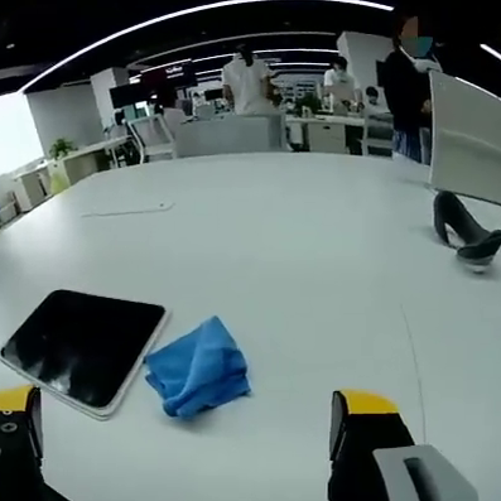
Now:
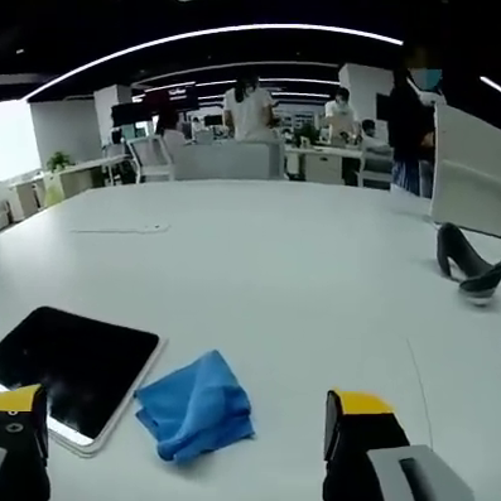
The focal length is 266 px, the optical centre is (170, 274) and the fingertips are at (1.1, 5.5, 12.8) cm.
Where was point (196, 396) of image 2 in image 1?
[198, 357]
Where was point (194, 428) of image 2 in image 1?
[195, 385]
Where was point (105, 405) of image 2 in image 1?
[117, 373]
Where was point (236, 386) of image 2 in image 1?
[234, 348]
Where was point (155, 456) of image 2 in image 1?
[162, 413]
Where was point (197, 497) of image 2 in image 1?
[201, 450]
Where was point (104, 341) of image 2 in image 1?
[116, 316]
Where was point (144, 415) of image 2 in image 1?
[152, 378]
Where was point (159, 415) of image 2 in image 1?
[166, 377]
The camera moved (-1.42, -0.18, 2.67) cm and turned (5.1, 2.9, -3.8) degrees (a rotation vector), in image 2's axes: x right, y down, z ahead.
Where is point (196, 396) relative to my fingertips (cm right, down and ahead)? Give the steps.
Match in image 1: (198, 357)
Lens distortion: too large to triangulate
Depth by eye ≈ 19.9 cm
Right of the camera ≈ 2.1 cm
Down from the camera ≈ 9.8 cm
Offset = (right, down, depth) - fingertips = (2.1, 9.8, 19.9) - (1.1, 5.5, 12.8) = (1.0, 4.3, 7.1) cm
Between the fingers? no
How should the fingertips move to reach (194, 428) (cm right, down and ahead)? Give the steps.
Match in image 1: (195, 385)
Lens distortion: too large to triangulate
Depth by eye ≈ 17.2 cm
Right of the camera ≈ 1.8 cm
Down from the camera ≈ 11.3 cm
Offset = (right, down, depth) - fingertips = (1.8, 11.3, 17.2) - (1.1, 5.5, 12.8) = (0.7, 5.8, 4.4) cm
Between the fingers? no
